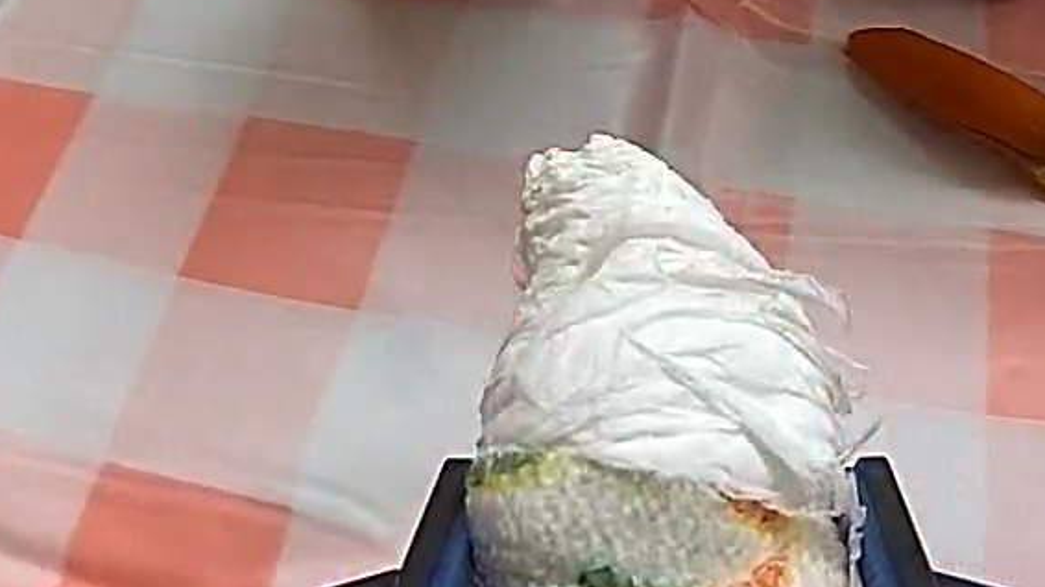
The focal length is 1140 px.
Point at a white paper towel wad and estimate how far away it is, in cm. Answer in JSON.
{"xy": [654, 499], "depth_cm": 10.0}
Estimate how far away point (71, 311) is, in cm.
28.6
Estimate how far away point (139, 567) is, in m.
0.248
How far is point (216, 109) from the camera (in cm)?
32.8
